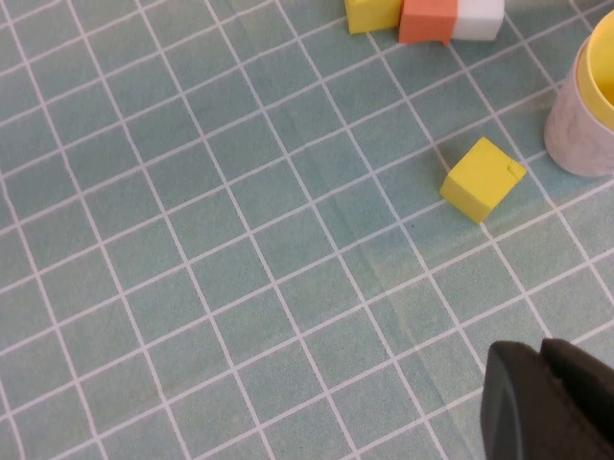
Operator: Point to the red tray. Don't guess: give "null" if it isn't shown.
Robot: null
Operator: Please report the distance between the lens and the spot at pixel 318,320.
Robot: Around 38.6cm.
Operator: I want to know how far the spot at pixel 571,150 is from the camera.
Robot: Around 36.9cm.
